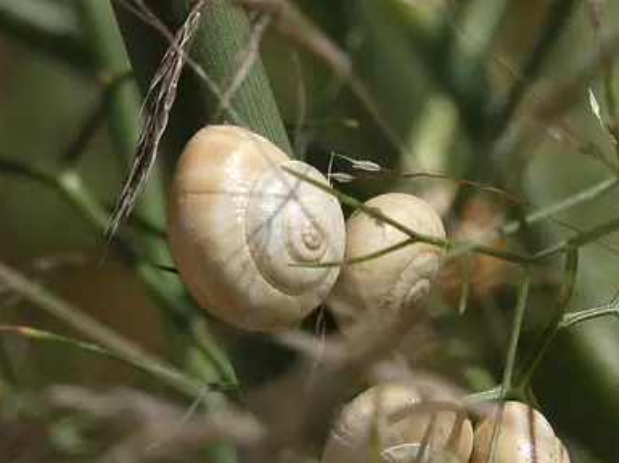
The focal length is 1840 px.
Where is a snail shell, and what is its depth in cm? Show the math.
Pixel: (251, 230)
Edge pixels: (201, 129), (298, 320)
Span in pixels = √((298 - 201)² + (320 - 129)²) = 214 px
Actual span ≈ 1.6 cm
Depth = focal length × actual span / span in pixels = 1840 × 1.6 / 214 = 13.8 cm
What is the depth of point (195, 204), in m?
0.14
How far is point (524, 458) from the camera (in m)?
0.14
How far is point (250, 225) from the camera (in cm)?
13.8
